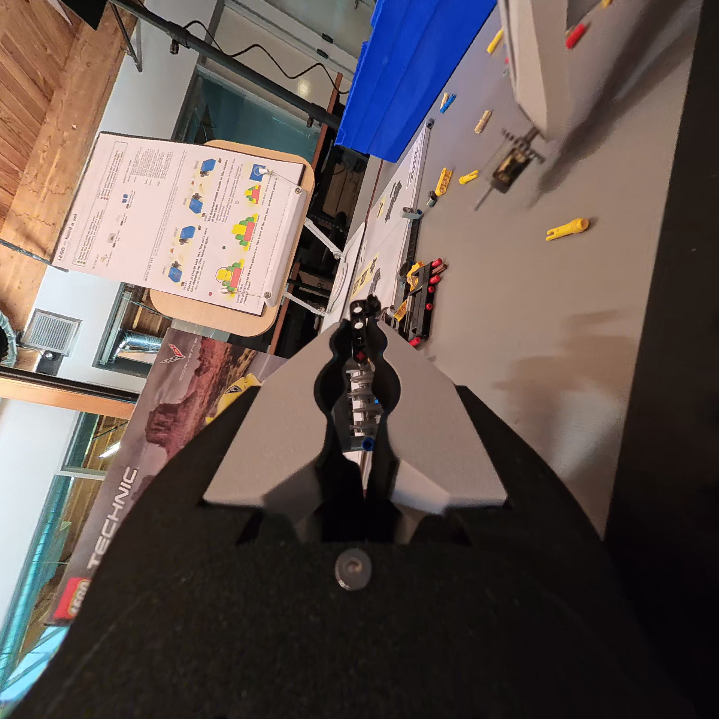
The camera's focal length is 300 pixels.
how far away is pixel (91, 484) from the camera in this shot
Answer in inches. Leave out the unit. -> 153.0
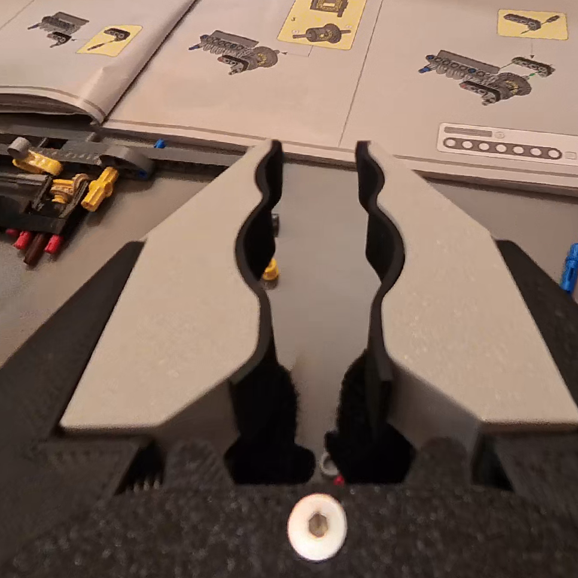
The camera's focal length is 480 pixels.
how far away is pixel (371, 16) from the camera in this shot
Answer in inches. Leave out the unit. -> 11.1
